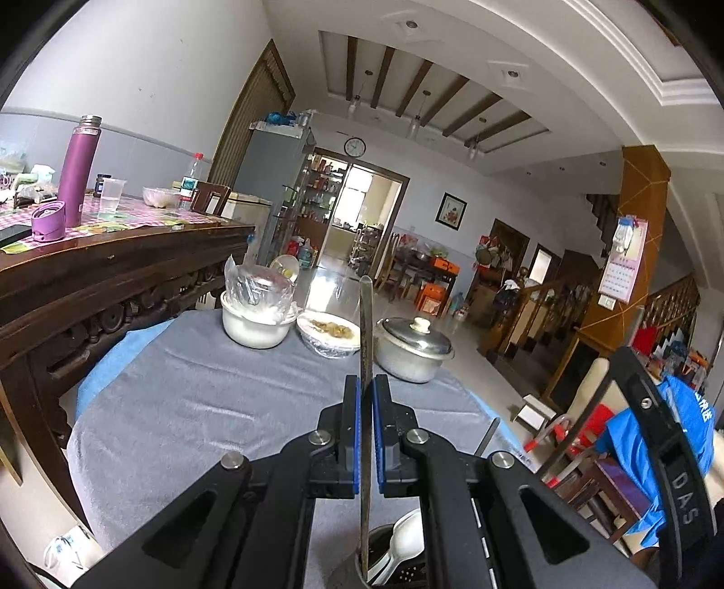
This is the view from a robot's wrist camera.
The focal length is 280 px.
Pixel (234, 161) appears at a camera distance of 2479mm.
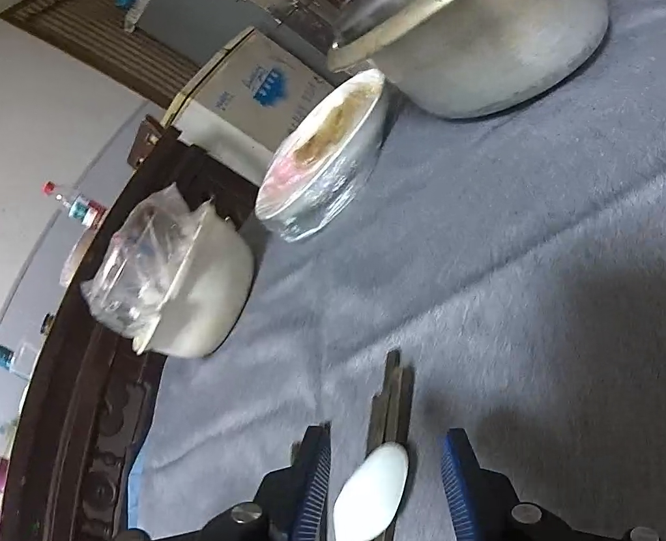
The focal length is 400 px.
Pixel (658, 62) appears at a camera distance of 148mm.
